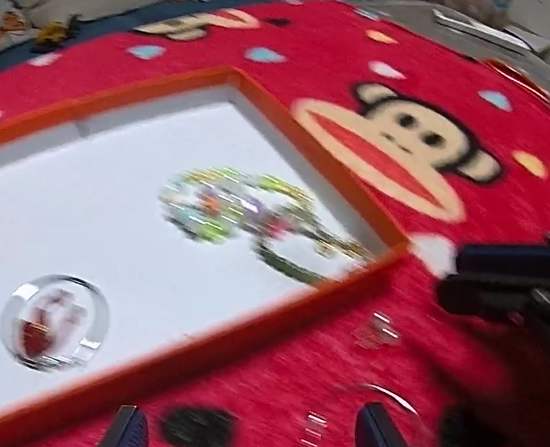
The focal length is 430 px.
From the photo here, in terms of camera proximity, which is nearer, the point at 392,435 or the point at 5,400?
the point at 392,435

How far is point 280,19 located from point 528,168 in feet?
1.047

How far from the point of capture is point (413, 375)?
0.595ft

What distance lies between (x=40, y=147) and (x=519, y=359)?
318mm

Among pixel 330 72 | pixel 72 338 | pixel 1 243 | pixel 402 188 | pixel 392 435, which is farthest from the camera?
pixel 330 72

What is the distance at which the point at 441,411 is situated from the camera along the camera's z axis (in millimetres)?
168

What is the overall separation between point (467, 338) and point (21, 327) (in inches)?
8.67

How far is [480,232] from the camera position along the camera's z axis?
0.256 meters

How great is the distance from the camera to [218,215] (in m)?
0.231

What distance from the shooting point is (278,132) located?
0.911 feet

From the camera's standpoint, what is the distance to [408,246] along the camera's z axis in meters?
0.196

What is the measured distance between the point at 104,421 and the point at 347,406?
0.336 feet

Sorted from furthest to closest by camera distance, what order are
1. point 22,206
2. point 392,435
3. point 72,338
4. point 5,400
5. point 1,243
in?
point 22,206, point 1,243, point 72,338, point 5,400, point 392,435

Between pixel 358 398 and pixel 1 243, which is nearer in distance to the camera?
pixel 358 398

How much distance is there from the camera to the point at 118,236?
21.5 centimetres

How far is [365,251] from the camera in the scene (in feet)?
0.745

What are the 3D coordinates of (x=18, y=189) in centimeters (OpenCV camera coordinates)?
(-15.9, -2.7, 23.3)

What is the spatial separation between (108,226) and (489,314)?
0.190m

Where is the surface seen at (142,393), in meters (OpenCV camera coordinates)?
(-0.053, 0.067, 0.156)

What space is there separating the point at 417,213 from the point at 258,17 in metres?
0.337

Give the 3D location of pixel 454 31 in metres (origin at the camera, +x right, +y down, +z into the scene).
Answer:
(0.279, -0.311, 0.583)

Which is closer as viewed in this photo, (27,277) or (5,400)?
(5,400)

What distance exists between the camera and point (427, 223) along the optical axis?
255 mm
